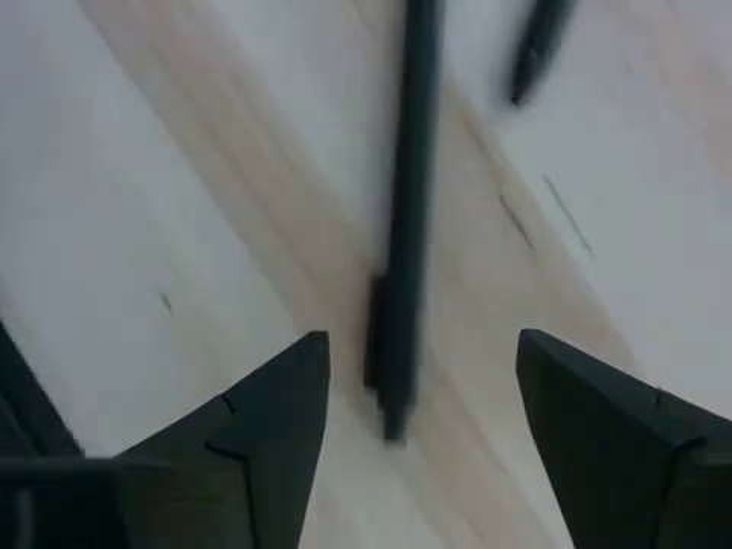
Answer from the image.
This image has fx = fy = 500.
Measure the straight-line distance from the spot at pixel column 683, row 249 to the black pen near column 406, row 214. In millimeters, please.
72 mm.
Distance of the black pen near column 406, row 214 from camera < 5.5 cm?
No.
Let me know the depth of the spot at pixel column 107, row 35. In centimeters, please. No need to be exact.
13 cm.
